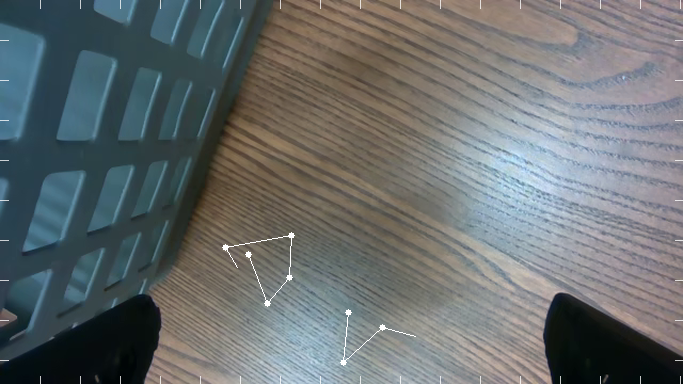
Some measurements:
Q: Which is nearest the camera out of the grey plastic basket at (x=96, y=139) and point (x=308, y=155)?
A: grey plastic basket at (x=96, y=139)
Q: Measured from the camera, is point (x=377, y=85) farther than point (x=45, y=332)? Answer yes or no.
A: yes
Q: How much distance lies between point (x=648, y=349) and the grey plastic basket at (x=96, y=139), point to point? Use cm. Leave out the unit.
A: 14.6
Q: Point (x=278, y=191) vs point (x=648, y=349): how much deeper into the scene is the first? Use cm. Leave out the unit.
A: 16.3
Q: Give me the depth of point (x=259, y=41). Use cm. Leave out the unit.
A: 21.3
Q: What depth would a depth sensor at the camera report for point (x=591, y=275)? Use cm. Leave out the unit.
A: 19.1
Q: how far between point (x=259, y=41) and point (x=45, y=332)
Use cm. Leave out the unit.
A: 17.9
